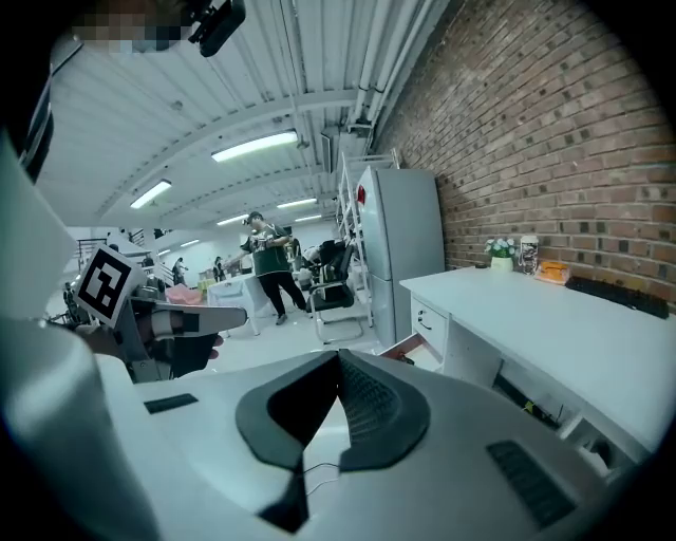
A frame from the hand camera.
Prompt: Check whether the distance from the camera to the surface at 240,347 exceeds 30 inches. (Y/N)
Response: Y.

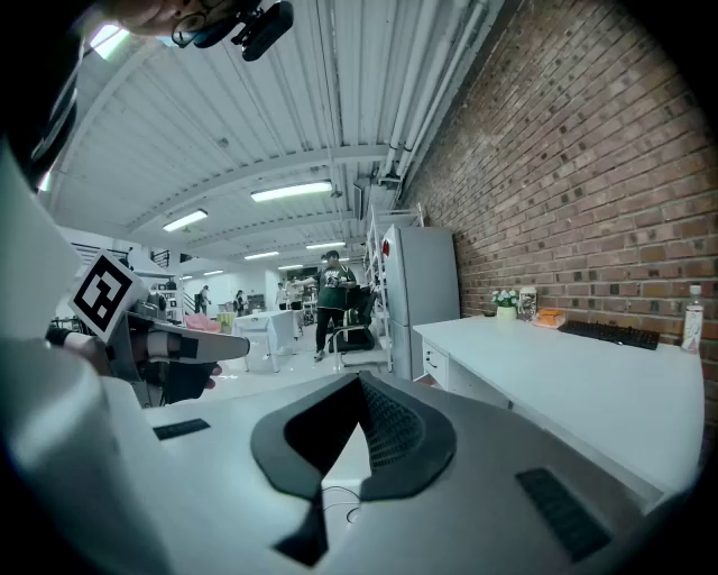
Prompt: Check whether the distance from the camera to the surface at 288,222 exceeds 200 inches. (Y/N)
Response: N.

